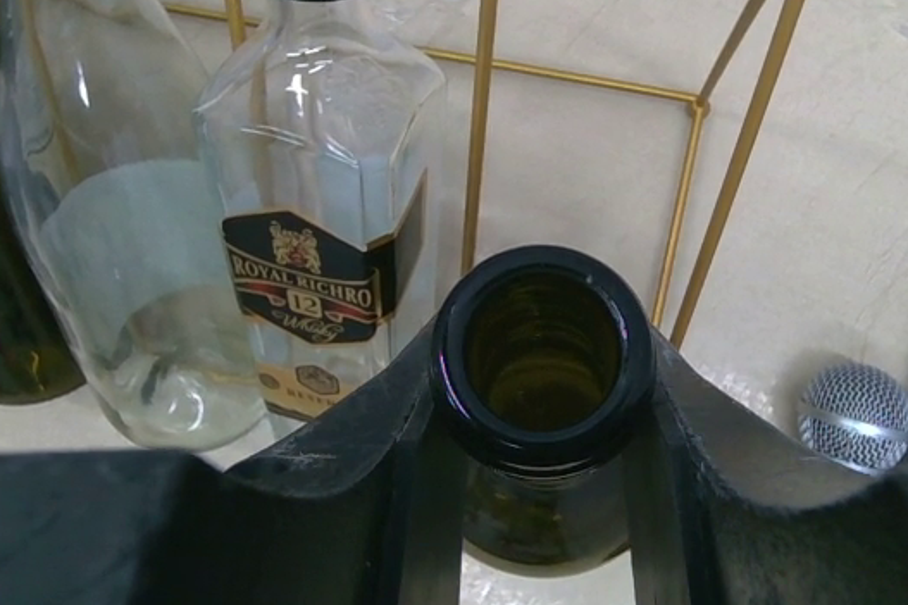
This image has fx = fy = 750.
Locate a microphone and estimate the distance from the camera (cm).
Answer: (855, 416), 32.9 centimetres
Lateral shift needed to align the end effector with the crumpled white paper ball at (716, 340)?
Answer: Not visible
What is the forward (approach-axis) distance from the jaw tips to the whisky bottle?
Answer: Around 7.9 centimetres
